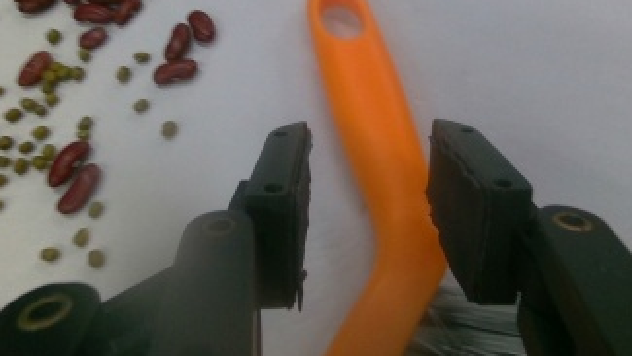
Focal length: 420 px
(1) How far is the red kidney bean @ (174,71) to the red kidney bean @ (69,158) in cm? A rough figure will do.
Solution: 5 centimeters
